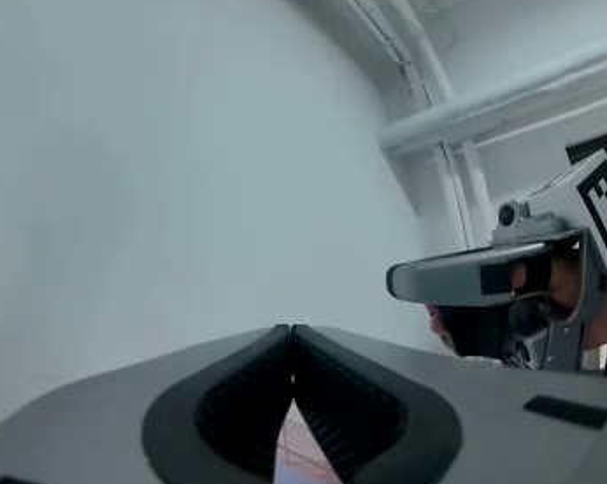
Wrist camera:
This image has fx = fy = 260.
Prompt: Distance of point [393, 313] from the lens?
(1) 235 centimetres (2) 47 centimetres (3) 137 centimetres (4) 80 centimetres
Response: (3) 137 centimetres

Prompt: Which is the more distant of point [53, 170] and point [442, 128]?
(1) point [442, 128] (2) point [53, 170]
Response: (1) point [442, 128]

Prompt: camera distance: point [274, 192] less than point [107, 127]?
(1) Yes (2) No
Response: (2) No

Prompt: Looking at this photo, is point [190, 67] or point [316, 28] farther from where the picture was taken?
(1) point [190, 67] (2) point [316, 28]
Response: (2) point [316, 28]

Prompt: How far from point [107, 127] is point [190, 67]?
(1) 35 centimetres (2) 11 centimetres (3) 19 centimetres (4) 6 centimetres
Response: (1) 35 centimetres

